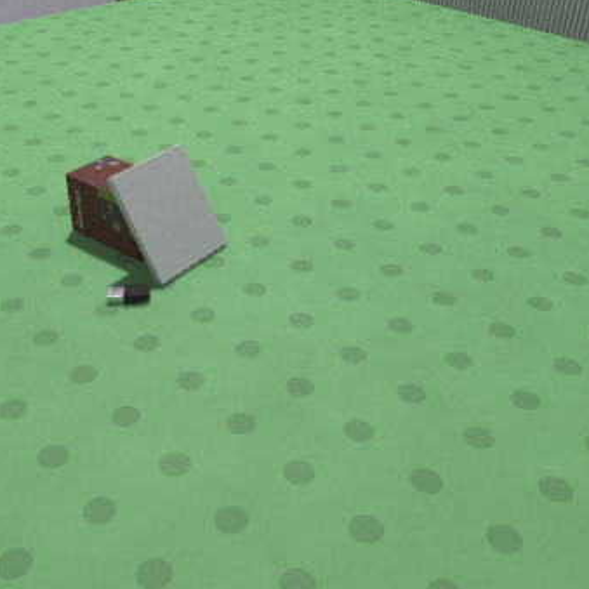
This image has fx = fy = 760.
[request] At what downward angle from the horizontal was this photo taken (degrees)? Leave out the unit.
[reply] 35
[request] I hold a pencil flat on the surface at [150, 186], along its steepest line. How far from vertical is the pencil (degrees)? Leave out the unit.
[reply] 32
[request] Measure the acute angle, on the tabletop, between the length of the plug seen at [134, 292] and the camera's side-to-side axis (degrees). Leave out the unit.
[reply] 7
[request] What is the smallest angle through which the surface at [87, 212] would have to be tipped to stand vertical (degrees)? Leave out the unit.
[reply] 0
